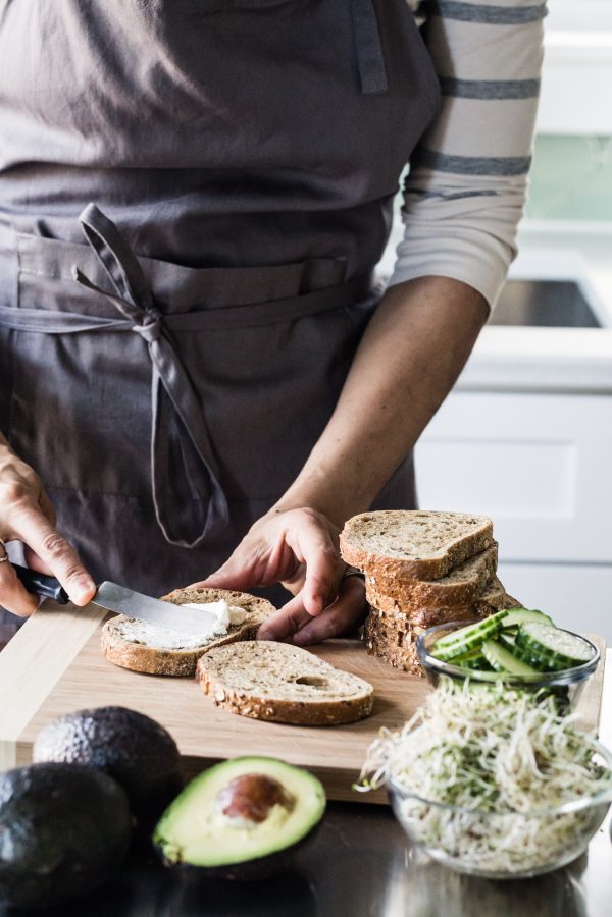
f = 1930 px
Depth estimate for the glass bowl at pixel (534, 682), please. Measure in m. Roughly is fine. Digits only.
1.22
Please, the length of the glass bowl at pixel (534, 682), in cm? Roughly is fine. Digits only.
11
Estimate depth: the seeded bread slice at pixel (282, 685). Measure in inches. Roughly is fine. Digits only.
55
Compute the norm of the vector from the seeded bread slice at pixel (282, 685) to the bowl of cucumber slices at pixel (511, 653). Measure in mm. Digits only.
208
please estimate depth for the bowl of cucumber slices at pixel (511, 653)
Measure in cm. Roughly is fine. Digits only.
125
